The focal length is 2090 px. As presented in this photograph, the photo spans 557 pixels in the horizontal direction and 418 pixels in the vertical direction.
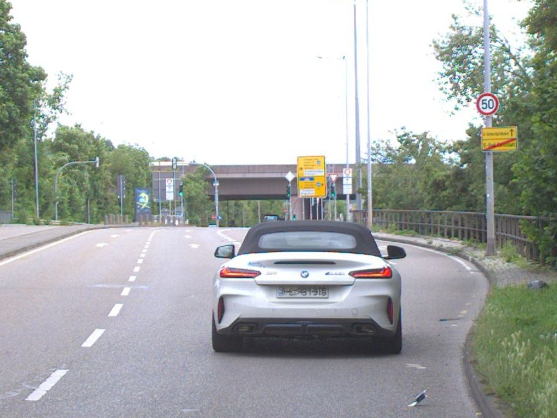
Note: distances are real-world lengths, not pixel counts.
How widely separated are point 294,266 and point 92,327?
3.16m

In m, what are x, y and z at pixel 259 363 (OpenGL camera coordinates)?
(-0.16, -1.30, -17.64)

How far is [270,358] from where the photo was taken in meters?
18.0

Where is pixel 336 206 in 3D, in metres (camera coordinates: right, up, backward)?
(0.57, 0.02, -20.45)

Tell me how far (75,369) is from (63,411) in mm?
3066

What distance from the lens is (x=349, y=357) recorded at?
18.5m

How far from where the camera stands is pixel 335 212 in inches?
801

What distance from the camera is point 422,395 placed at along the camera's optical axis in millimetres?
15274

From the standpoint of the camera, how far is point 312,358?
18102mm

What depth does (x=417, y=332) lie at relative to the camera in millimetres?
21237

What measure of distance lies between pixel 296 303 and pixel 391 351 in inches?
38.5

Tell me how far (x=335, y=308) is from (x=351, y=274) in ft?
1.15

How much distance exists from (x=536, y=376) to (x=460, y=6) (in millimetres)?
50186

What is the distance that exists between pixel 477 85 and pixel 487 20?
6.69ft

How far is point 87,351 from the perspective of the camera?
1841 cm

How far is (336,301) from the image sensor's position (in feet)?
62.9

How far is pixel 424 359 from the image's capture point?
18.1 meters

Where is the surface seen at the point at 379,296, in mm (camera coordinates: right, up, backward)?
(930, -796, -19223)
